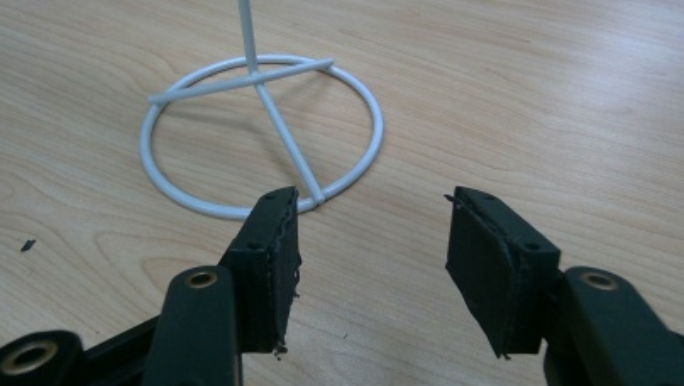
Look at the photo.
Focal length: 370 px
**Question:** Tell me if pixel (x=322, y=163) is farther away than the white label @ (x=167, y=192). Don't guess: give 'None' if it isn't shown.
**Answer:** None

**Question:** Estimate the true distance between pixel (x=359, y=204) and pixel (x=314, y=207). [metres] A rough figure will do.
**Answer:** Approximately 0.02 meters.

